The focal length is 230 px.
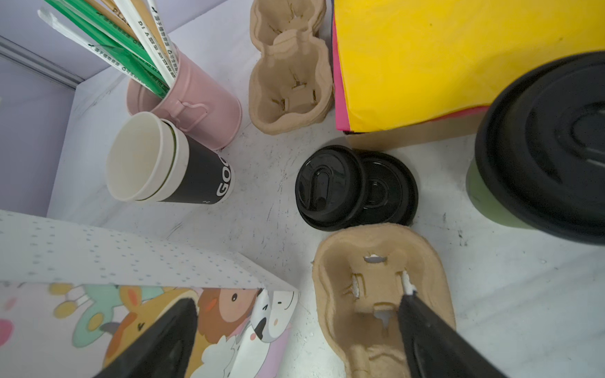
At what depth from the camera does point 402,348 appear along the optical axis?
19.0 centimetres

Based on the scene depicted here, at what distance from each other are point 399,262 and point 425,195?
0.222 ft

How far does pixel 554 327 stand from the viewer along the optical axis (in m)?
0.19

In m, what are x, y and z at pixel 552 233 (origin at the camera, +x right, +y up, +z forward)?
(0.122, -0.020, 0.119)

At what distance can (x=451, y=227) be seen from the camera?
0.741ft

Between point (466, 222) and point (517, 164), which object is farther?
point (466, 222)

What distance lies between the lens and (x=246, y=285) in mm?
184

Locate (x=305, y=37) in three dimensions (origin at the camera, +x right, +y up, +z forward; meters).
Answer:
(0.003, 0.170, 0.272)

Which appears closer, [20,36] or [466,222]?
[466,222]

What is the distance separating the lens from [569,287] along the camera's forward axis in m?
0.19

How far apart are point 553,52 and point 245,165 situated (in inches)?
12.69

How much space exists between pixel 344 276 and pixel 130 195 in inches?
8.82

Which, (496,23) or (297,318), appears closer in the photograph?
(496,23)

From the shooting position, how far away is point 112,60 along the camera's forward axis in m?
0.27

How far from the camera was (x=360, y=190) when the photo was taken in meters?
0.23

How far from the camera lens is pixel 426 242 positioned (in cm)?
19.0

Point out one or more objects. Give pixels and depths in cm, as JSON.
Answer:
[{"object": "cup", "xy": [557, 146], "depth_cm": 11.2}]

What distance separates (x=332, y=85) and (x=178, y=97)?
17.3cm
